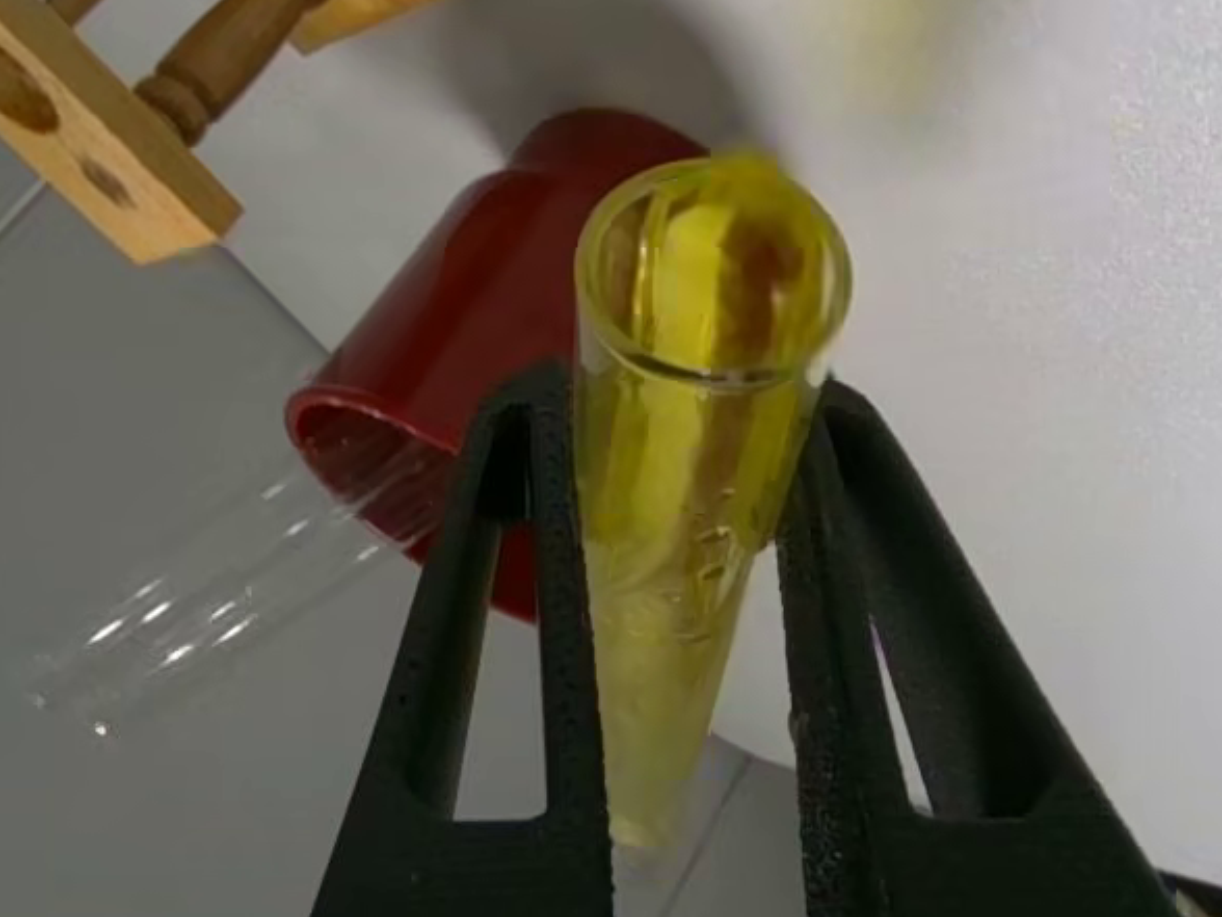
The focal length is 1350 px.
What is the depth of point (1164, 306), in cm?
25.1
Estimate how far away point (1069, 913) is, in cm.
7.4
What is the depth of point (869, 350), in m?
0.31
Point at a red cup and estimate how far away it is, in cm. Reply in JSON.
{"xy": [470, 315], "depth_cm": 26.0}
